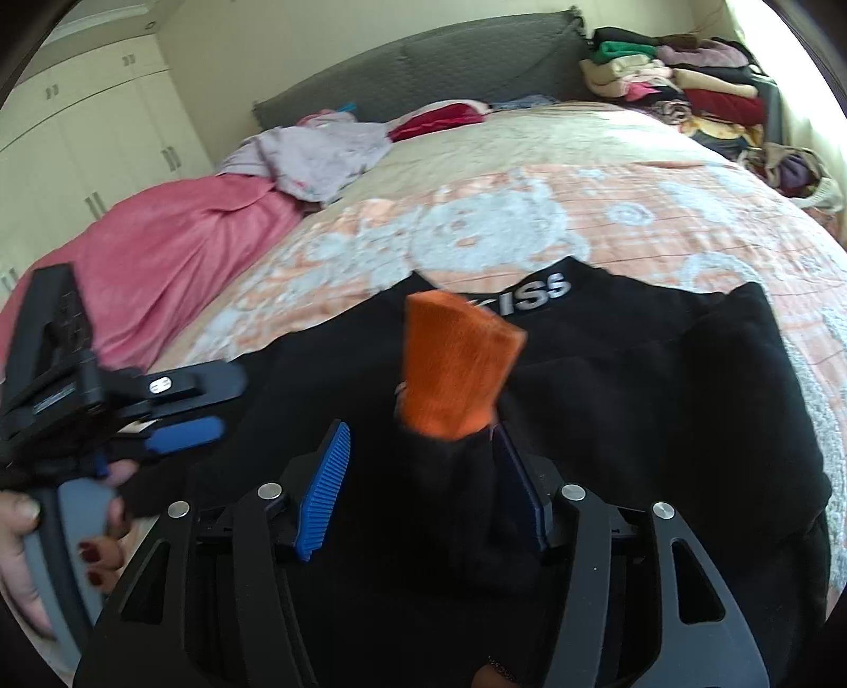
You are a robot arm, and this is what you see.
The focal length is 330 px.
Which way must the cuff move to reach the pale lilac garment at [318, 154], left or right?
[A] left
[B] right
A

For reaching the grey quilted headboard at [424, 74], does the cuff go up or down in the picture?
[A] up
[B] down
A

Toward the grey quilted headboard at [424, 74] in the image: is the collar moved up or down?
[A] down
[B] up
B

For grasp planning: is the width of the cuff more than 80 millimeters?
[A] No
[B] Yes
A

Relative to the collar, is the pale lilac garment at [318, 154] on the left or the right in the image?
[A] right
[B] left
B

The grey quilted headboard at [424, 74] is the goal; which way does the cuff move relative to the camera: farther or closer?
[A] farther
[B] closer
A

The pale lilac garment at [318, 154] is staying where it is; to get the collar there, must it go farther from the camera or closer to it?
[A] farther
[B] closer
A

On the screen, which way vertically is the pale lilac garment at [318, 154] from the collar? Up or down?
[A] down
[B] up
B

